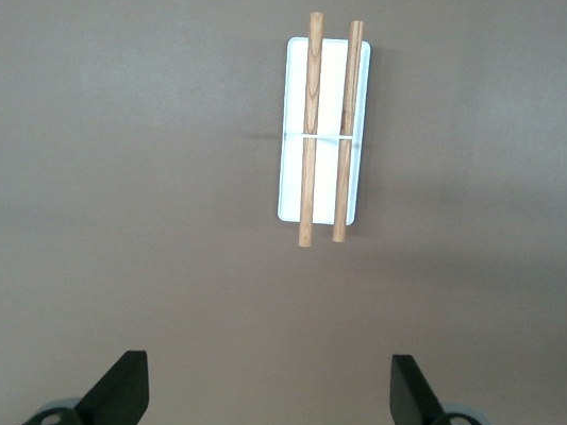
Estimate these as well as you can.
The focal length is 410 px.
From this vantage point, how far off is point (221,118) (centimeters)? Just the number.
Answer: 56.0
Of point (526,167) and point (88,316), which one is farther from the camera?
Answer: point (88,316)
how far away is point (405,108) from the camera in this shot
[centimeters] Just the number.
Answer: 54.1
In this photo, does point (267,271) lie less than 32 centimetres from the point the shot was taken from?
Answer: nope
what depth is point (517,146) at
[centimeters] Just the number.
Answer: 53.9
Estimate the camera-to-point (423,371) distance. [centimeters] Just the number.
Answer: 61.1
